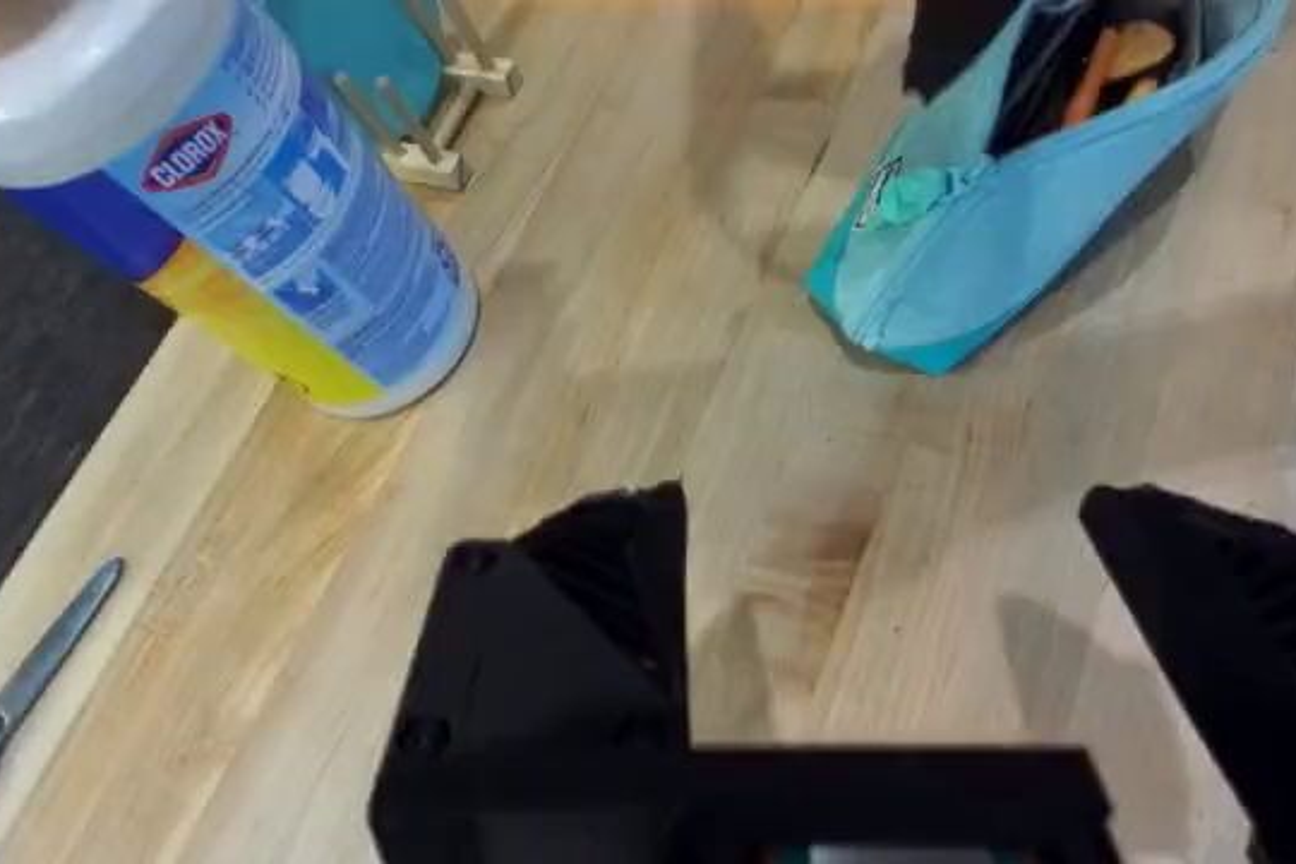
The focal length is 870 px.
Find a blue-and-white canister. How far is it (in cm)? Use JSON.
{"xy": [243, 229], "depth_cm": 31.3}
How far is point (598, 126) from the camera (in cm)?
48.5
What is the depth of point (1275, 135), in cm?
39.8
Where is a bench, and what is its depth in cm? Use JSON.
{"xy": [651, 361], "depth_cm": 42.2}
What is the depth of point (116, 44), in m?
0.254
